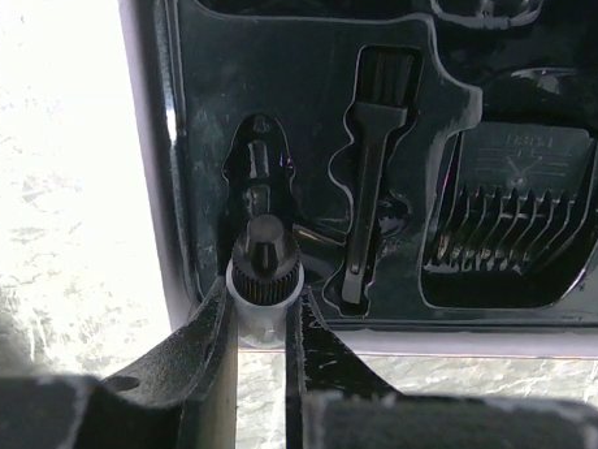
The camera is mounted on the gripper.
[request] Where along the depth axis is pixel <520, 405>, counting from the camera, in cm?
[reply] 3.3cm
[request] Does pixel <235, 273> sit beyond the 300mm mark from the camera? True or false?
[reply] False
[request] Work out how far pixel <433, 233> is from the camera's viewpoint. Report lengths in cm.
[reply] 14.9cm
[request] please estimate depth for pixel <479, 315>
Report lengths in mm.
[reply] 164mm
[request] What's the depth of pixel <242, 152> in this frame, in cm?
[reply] 12.9cm
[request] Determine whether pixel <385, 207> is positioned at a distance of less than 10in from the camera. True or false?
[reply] True
